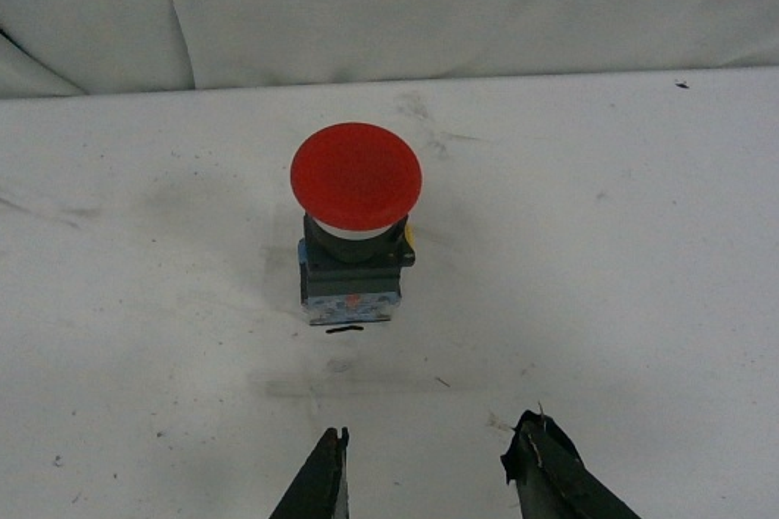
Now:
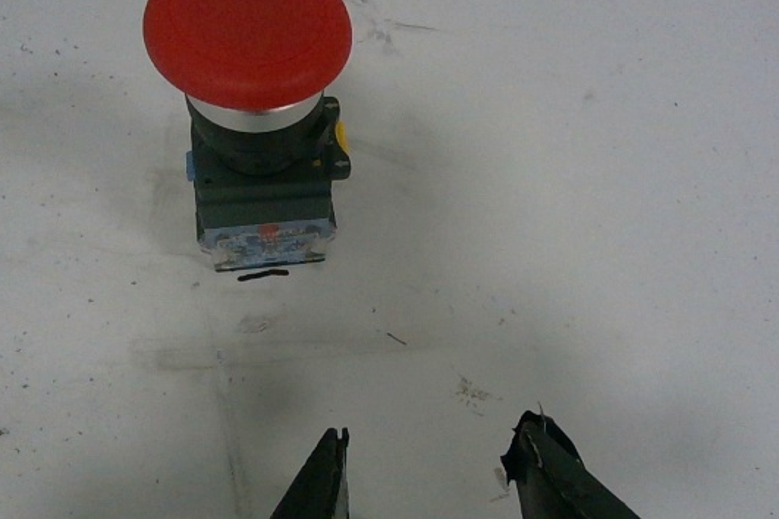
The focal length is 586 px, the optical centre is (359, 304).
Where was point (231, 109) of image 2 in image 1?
[340, 228]
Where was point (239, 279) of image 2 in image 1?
[327, 332]
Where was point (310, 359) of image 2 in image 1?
[377, 394]
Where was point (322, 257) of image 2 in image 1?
[388, 318]
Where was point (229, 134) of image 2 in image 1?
[336, 239]
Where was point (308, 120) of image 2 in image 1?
[389, 231]
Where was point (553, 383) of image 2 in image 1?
[562, 421]
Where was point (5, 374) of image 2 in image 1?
[161, 393]
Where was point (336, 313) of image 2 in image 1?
[398, 360]
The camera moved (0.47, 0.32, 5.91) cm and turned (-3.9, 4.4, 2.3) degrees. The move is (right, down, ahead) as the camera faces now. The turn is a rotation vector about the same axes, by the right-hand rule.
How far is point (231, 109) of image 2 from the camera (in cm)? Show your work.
Same point in image 1: (340, 228)
Lens distortion: small
Corrected for the turn = (340, 228) rotated by (3.9, -4.4, -2.3) degrees = (290, 188)
Disparity in y = 188 - 109 = 79 px
Pixels from centre = 188 - 304 = -116 px
Depth = (focal length * move down - pixels from centre * move ahead) / disparity = (586 * 0.32 - (-116) * 5.91) / 79 = (187.52 - (-685.56)) / 79 = 873.08 / 79 = 11.1 cm
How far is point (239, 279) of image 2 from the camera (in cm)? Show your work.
Same point in image 1: (327, 332)
Lens distortion: small
Corrected for the turn = (327, 332) rotated by (3.9, -4.4, -2.3) degrees = (282, 294)
Disparity in x = 282 - 239 = 43 px
Pixels from centre = 282 - 359 = -77 px
Depth = (focal length * move right - pixels from centre * move ahead) / disparity = (586 * 0.47 - (-77) * 5.91) / 43 = (275.42 - (-455.07)) / 43 = 730.49 / 43 = 17.0 cm
